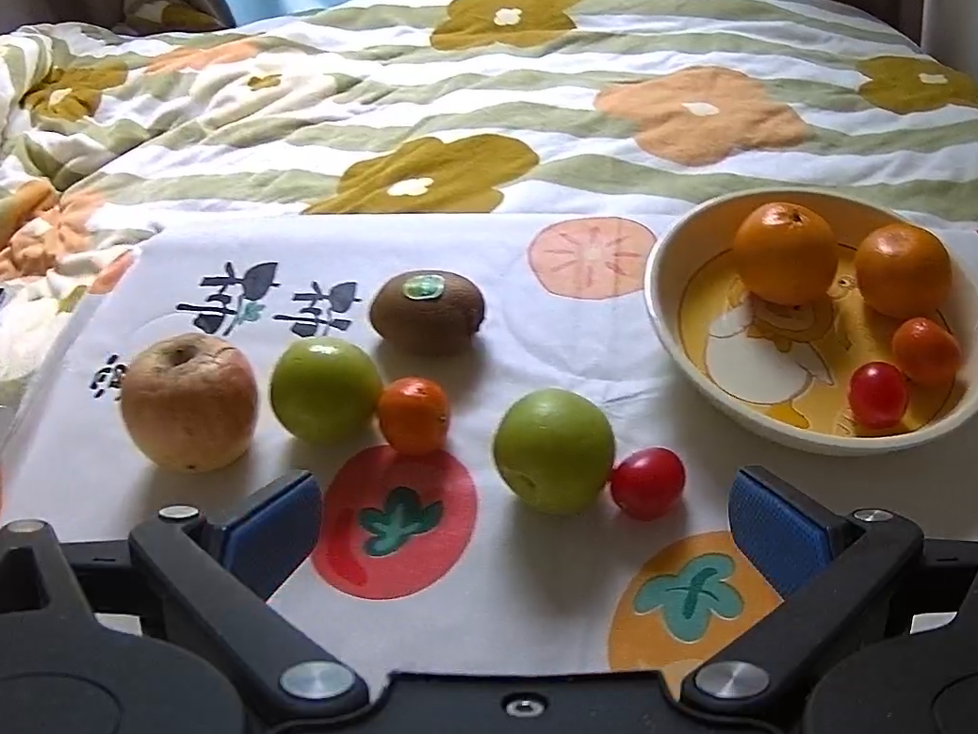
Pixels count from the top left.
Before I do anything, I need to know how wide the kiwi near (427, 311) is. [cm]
approx. 6.3cm
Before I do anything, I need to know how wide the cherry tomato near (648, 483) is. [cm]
approx. 3.4cm
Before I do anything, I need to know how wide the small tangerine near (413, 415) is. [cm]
approx. 3.4cm
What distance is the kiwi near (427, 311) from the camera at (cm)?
approx. 36.1cm
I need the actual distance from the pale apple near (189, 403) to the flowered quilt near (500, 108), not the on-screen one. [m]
approx. 0.728m
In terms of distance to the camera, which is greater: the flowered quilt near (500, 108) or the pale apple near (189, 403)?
the flowered quilt
